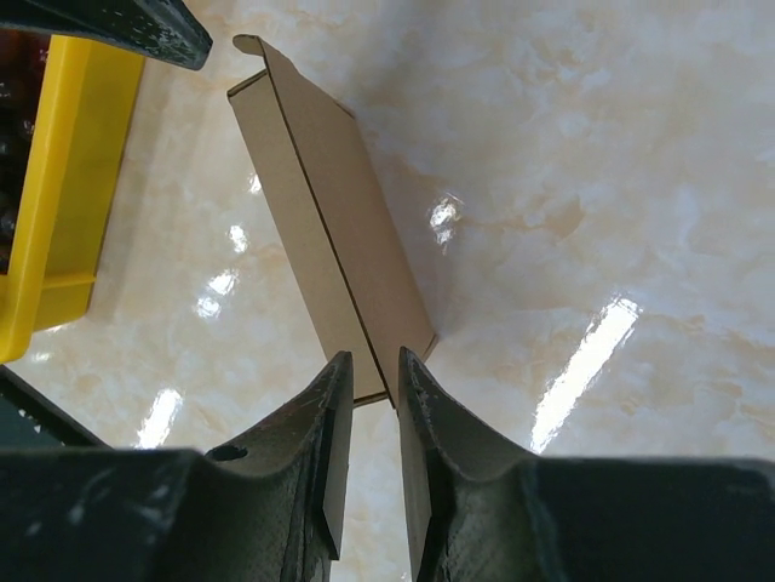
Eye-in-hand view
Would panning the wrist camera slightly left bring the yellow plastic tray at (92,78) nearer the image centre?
yes
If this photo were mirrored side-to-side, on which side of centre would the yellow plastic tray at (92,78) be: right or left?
right
